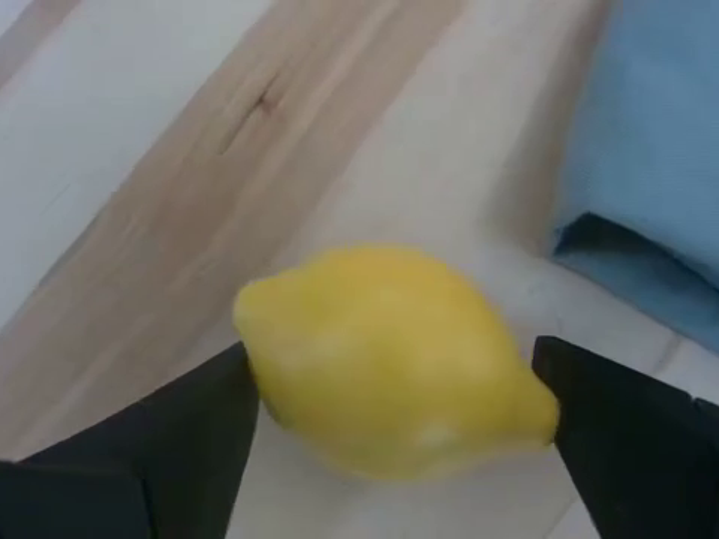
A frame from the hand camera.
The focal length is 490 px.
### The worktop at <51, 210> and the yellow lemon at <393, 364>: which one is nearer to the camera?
yellow lemon

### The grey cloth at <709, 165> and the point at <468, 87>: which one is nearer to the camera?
grey cloth at <709, 165>

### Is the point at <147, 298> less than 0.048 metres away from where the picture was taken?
No.

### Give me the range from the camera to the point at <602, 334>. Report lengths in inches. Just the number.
4.8

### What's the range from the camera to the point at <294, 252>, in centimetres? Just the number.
11.7

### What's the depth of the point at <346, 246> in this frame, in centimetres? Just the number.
11.8

